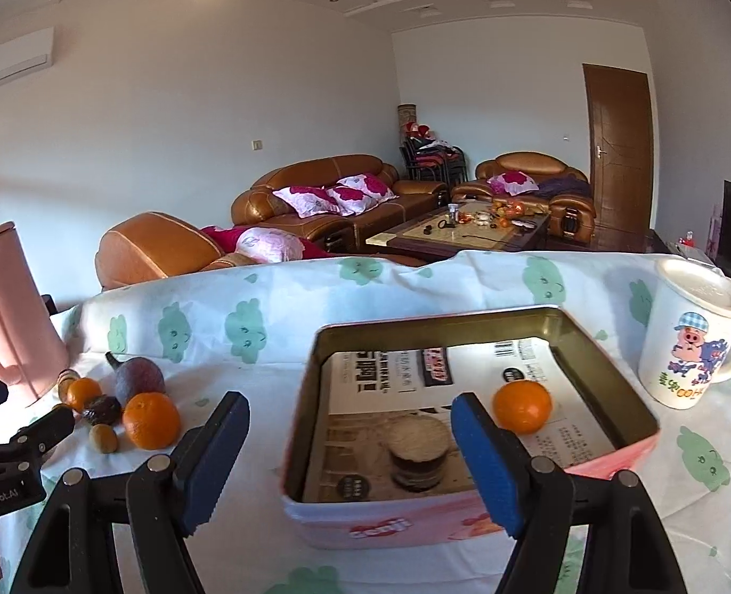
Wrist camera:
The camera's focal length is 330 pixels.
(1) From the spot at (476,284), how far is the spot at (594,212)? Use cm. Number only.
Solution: 317.1
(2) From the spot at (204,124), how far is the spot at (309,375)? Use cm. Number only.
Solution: 268.6
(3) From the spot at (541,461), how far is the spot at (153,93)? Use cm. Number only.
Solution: 275.4
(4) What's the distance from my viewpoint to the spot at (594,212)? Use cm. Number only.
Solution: 250.5
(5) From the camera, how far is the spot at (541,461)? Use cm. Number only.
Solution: 6.7
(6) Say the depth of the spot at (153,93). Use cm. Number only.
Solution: 168.5
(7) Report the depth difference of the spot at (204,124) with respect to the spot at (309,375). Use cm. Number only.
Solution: 191.2
